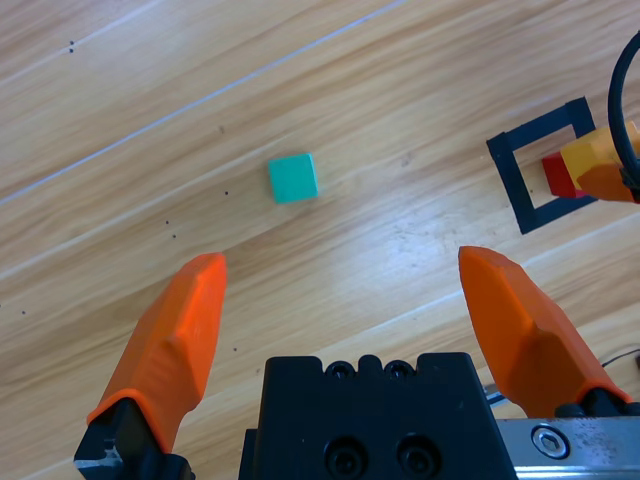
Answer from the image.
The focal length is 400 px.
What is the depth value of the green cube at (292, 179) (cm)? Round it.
It's roughly 35cm from the lens.
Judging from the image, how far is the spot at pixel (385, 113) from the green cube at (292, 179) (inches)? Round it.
That's roughly 5in.
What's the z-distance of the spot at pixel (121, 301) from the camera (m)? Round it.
0.42m or so.
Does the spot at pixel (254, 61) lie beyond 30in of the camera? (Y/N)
N
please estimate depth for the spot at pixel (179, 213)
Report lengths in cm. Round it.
Estimated at 40cm.
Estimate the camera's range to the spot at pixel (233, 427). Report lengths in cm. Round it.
The depth is 44cm.
